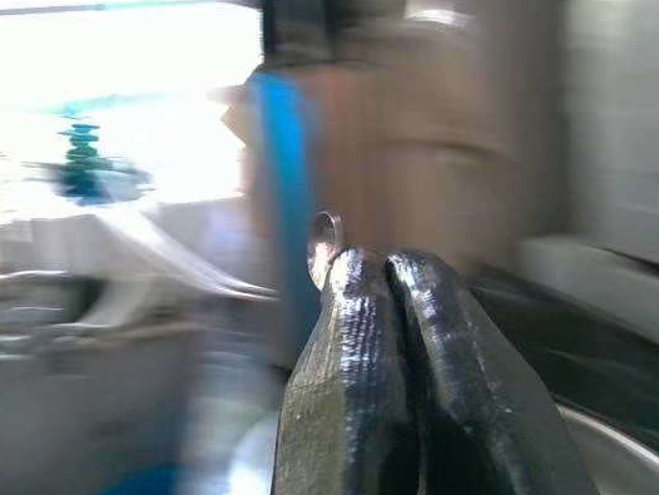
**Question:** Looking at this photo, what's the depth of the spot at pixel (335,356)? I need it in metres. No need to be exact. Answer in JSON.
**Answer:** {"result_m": 0.06}

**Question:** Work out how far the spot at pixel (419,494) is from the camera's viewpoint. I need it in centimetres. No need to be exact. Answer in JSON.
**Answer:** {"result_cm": 6}

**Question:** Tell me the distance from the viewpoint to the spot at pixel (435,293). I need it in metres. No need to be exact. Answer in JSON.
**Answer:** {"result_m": 0.07}

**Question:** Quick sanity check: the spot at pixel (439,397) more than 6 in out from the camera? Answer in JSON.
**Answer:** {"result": false}

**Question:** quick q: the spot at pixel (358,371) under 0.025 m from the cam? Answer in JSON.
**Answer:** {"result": false}

